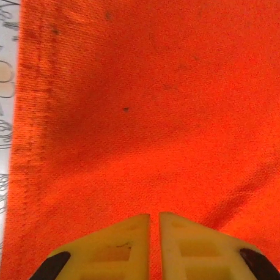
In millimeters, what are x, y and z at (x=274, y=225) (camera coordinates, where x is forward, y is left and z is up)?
(188, -110, -70)

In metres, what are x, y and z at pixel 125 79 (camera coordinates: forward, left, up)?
(0.131, 0.008, 0.033)

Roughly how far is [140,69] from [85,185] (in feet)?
0.237

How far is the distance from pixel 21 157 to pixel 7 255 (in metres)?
0.056

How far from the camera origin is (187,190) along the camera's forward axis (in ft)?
0.519

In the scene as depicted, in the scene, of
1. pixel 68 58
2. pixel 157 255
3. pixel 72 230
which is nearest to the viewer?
pixel 68 58

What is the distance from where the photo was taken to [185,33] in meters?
0.133

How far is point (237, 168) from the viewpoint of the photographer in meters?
0.166

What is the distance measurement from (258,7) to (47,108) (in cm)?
13.7

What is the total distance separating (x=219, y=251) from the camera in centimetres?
6.3

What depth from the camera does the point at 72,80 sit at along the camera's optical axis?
4.85 inches

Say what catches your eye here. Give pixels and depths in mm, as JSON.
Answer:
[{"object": "hem", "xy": [23, 144], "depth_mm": 123}, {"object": "cloth", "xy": [185, 100], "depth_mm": 143}]

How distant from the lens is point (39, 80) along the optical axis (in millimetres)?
118

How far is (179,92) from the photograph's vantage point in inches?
5.53

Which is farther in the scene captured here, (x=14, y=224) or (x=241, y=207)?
(x=241, y=207)

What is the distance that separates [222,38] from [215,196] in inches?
4.07

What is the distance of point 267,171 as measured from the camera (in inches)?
6.83

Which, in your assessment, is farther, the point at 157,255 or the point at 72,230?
the point at 157,255
